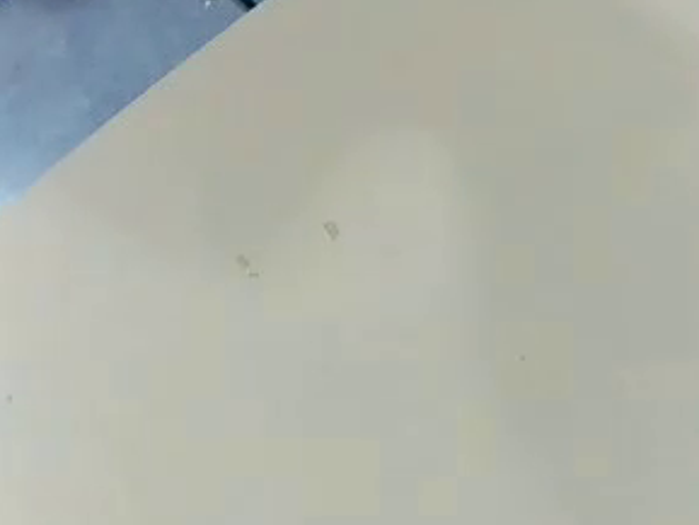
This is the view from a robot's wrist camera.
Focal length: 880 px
depth of the spot at pixel (102, 35)

Somewhere near 1.935 m.

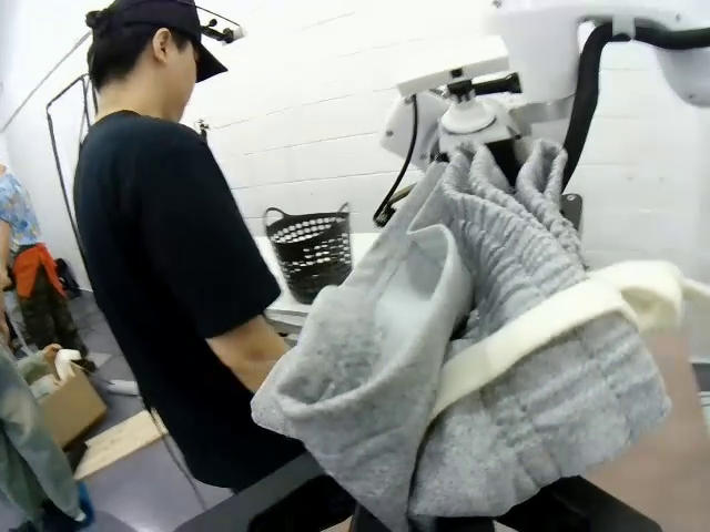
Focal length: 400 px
depth of the spot at pixel (235, 75)

Somewhere near 1.918 m.

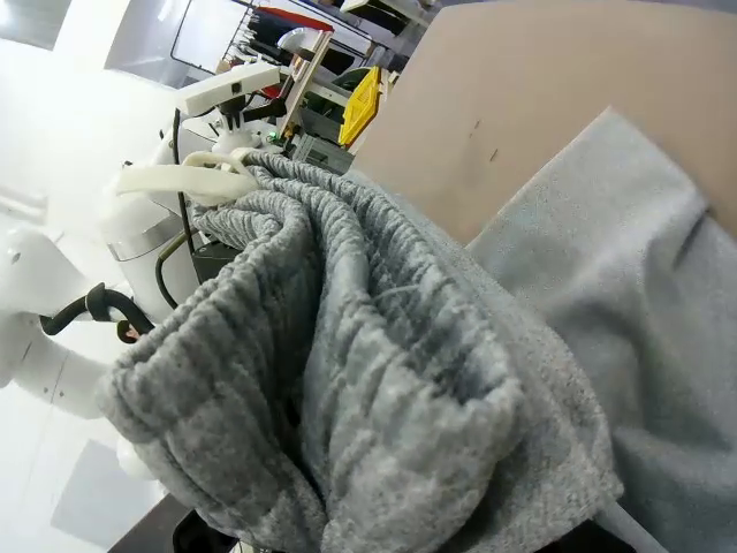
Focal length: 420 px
depth of the spot at pixel (666, 419)

Somewhere near 0.158 m.

